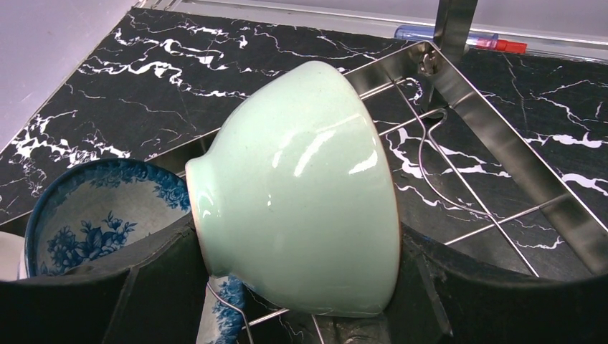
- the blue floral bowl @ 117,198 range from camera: 0.176 m.
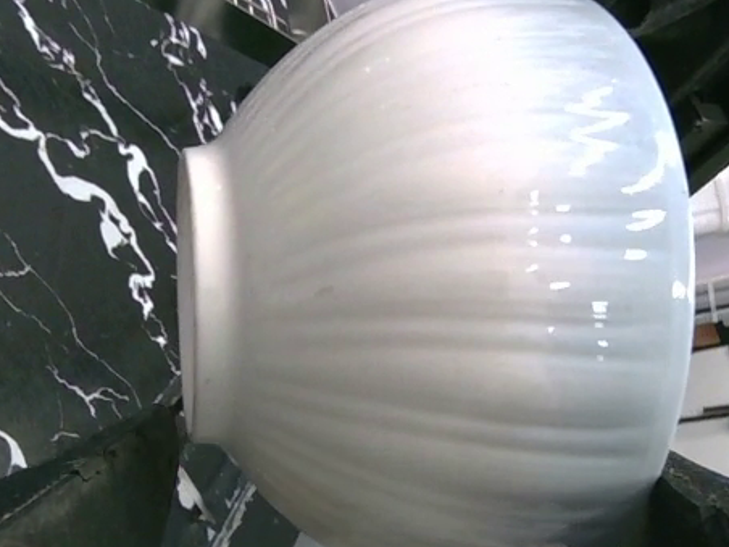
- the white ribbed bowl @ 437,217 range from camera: 0.092 m.
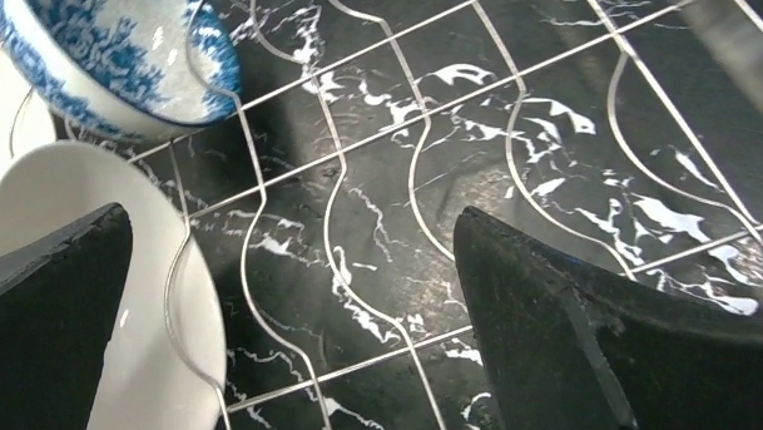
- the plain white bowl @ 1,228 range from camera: 0.168 m.
